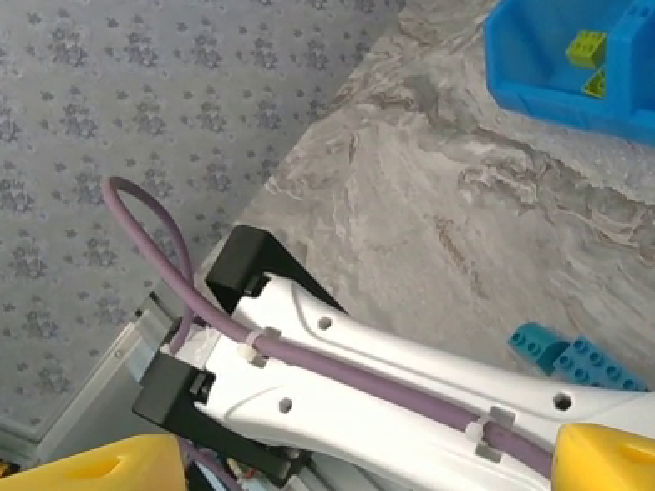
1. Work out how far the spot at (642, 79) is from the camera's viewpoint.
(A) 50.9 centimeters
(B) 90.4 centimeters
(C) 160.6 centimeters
(A)
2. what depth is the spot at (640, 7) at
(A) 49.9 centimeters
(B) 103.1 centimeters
(A)
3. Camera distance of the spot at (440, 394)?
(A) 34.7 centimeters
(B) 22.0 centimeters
(B)
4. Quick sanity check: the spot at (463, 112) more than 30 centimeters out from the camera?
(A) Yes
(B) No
(A)
